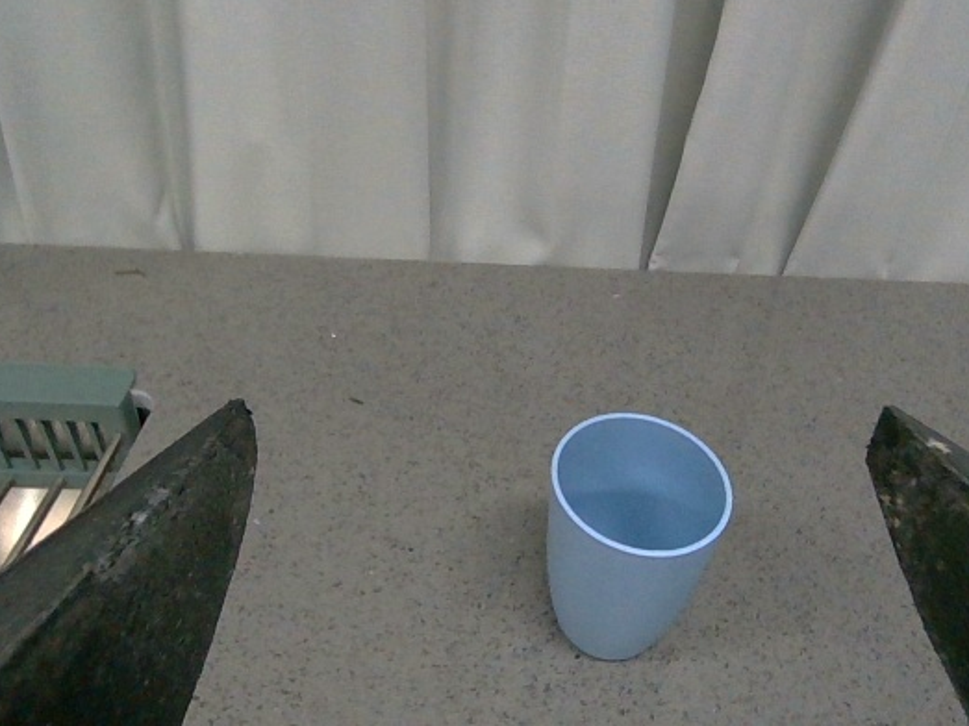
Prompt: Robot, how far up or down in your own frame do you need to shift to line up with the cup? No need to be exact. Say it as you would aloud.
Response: down: twenty-one centimetres

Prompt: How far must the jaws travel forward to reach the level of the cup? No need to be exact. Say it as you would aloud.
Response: nineteen centimetres

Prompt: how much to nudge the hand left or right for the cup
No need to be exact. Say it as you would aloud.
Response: right: seven centimetres

